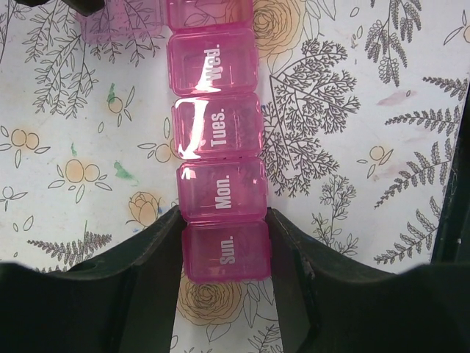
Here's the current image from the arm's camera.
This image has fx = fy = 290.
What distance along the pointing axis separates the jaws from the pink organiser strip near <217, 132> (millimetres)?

15

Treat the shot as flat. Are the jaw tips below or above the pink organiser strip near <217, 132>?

below

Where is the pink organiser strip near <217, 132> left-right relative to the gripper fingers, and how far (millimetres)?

left by 4

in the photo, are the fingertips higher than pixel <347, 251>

yes

